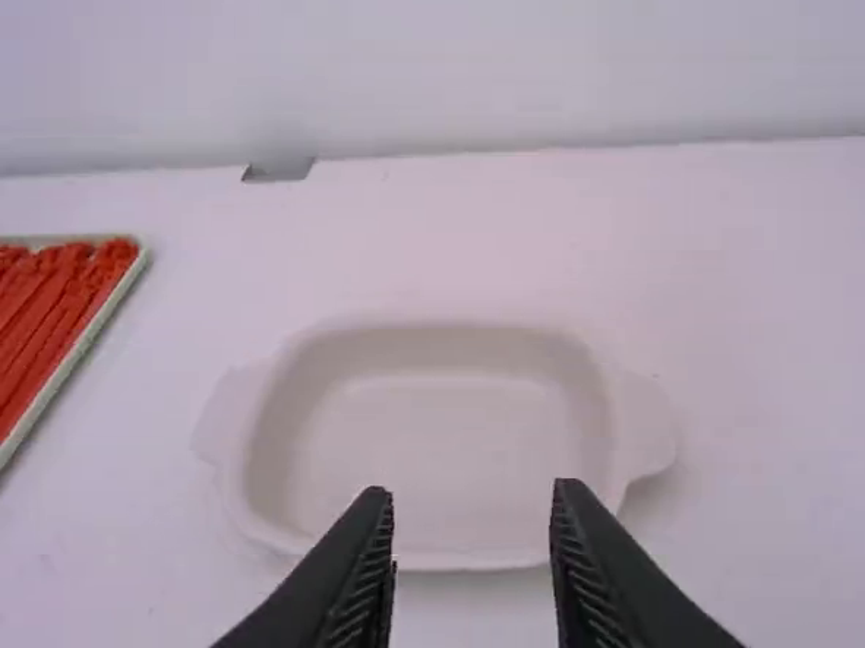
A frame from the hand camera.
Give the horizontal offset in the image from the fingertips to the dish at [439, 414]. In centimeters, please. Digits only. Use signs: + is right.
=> -2.0
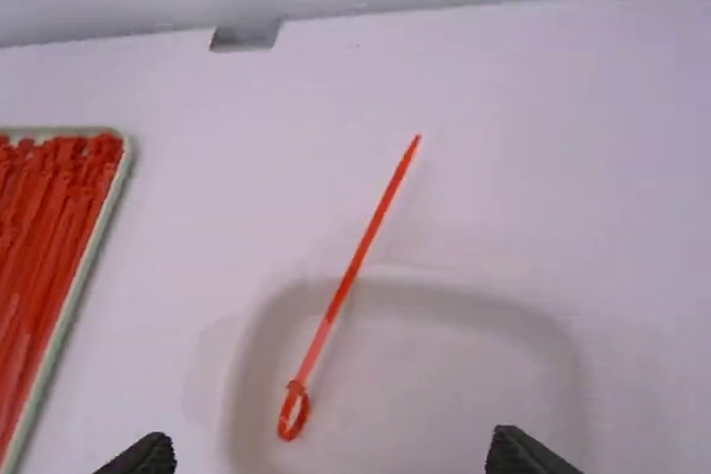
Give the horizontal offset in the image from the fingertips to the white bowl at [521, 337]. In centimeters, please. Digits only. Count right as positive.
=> +10.5
